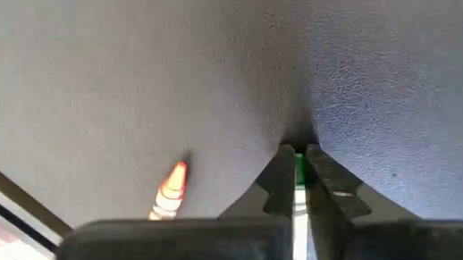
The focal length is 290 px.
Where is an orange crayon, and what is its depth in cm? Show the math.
Position in the image: (171, 186)
Edges: (158, 187), (184, 196)
Apparent size = √((184 − 158)² + (196 − 187)²) = 28 px
Real size ≈ 1.1 cm
Depth = focal length × real size / apparent size = 290 × 1.1 / 28 = 11.4 cm
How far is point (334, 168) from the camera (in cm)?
8.5
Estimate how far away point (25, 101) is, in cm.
10.1
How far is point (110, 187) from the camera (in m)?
0.117
